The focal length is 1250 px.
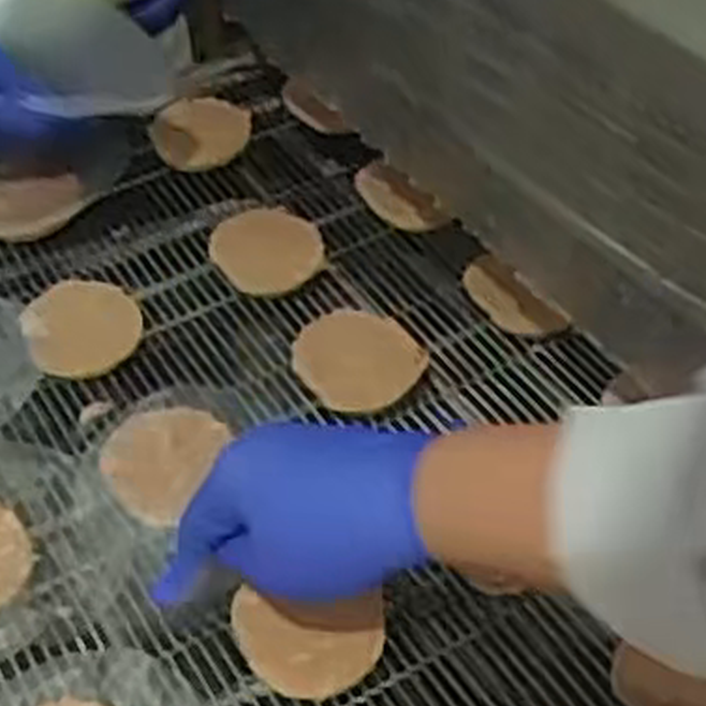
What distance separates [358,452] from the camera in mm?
495

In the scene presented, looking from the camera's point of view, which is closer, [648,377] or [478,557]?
[478,557]

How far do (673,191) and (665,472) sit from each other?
0.179 metres

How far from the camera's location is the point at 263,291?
0.729 metres

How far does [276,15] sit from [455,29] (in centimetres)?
21.0

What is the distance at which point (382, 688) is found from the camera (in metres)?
0.547

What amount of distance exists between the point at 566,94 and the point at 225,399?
236 millimetres

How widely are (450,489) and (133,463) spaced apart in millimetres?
228

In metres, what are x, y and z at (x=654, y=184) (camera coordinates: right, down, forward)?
(0.135, -0.075, 0.557)

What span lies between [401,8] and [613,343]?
20.9 centimetres

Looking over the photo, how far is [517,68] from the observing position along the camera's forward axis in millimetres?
606

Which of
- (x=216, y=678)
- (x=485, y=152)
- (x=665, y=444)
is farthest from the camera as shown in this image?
(x=485, y=152)

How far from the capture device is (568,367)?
27.23 inches

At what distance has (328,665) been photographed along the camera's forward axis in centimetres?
55.0

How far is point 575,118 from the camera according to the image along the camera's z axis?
0.587m

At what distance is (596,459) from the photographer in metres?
0.426

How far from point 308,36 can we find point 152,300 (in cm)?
19.5

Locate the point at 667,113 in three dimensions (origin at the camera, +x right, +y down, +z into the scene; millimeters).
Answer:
(136, -103, 537)

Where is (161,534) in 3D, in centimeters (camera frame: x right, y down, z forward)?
(-9.2, 8.8, 60.1)

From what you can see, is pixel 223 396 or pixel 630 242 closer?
pixel 630 242

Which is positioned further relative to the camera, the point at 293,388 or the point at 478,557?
the point at 293,388

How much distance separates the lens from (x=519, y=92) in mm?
613

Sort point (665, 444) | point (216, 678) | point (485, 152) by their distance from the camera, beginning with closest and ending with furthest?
point (665, 444) → point (216, 678) → point (485, 152)
